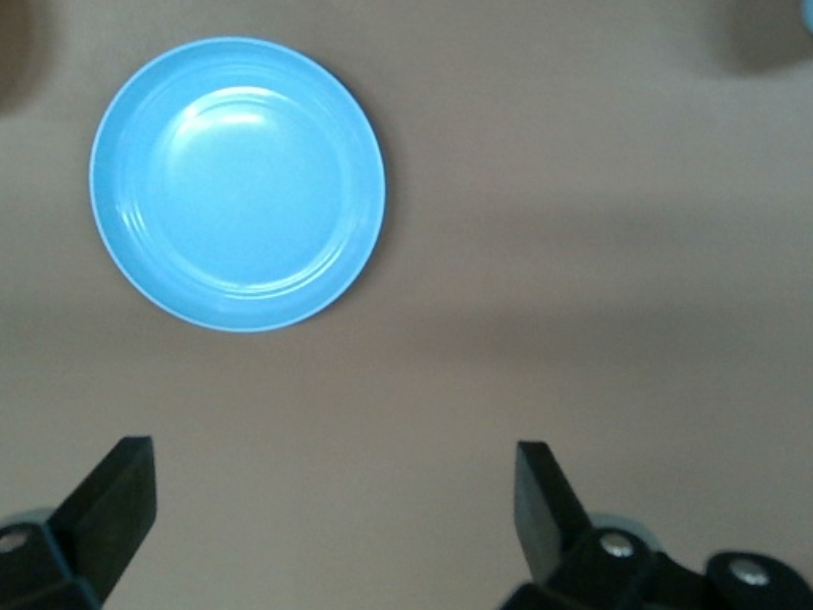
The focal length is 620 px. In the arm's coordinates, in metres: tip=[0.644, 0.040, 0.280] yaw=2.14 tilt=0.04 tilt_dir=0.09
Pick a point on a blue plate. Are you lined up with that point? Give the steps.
Blue plate: at (236, 184)
Where the gripper would land: (369, 260)
Error right in the picture ≈ -0.093 m
Error up in the picture ≈ 0.052 m
Picture right, in the arm's axes = (cos(yaw), sin(yaw)) = (cos(2.14), sin(2.14)) = (-0.539, 0.842)
Picture up, in the arm's axes = (-sin(yaw), cos(yaw)) = (-0.842, -0.539)
Move = error right · picture right + error up · picture up = -0.093 · (-0.539, 0.842) + 0.052 · (-0.842, -0.539) = (0.006, -0.106) m
Goal = tip + move = (0.644, 0.040) + (0.006, -0.106) = (0.650, -0.066) m
Distance to move = √(0.006² + (-0.106)²) = 0.106 m
Lined up (within 0.02 m)? 0.106 ≥ 0.02, so no
